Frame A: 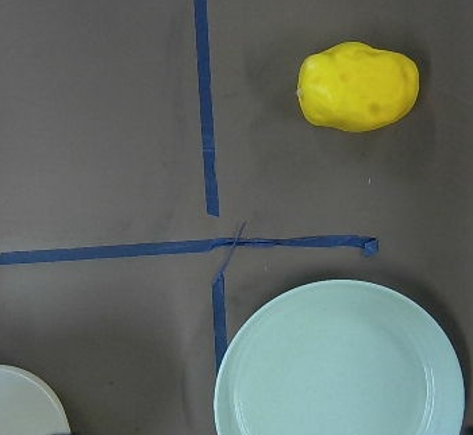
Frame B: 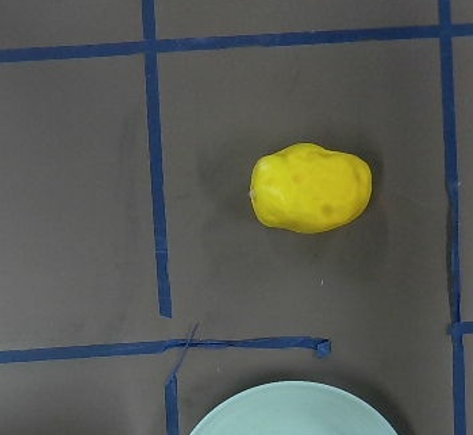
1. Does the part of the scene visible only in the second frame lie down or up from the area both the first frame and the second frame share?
up
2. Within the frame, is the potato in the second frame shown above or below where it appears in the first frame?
below
